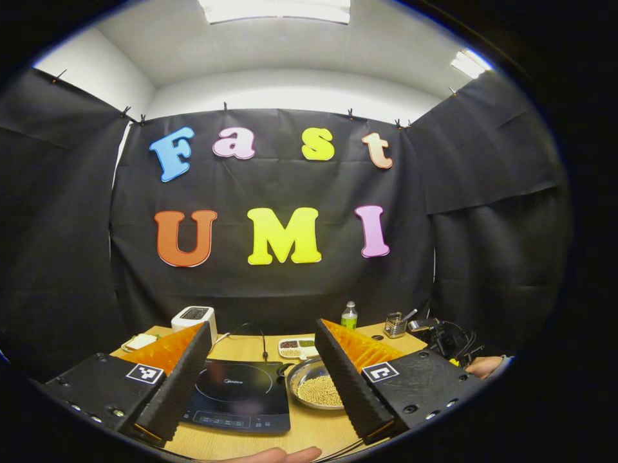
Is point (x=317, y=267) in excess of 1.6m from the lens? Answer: No
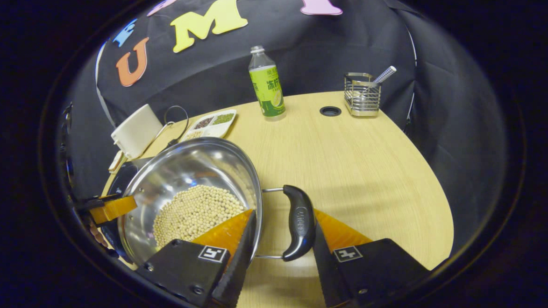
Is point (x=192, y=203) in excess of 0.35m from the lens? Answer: No
